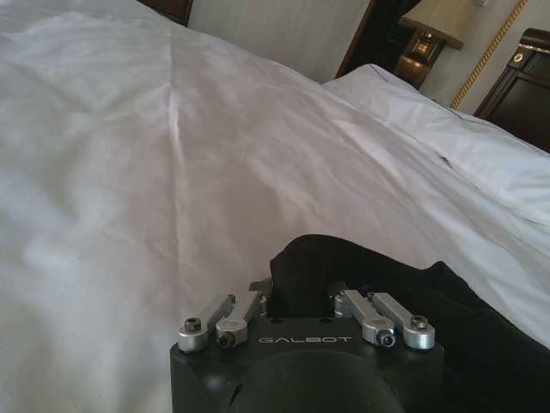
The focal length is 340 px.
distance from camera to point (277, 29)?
302.9 centimeters
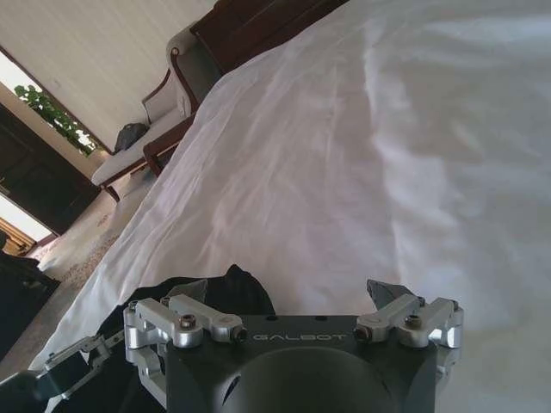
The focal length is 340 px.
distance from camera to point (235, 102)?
99.1 centimeters
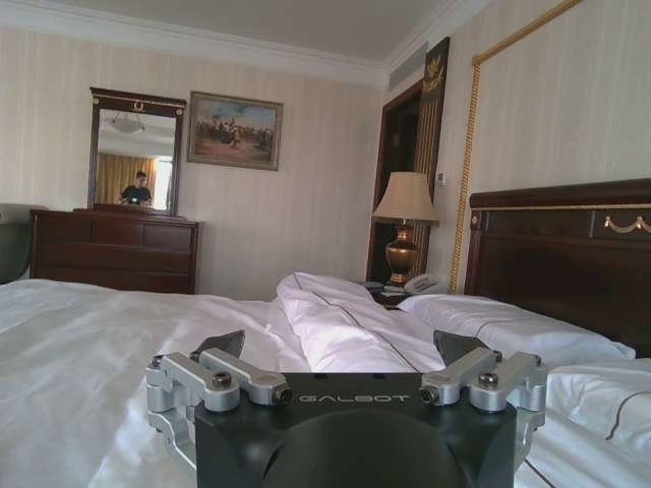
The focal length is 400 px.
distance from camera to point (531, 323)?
137.9 centimeters
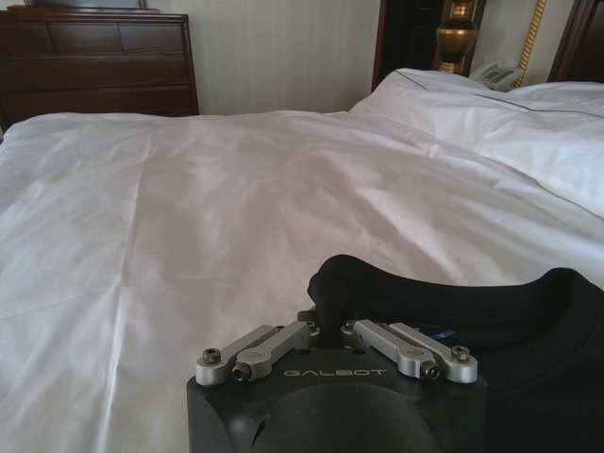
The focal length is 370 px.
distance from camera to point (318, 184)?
68.3 centimeters
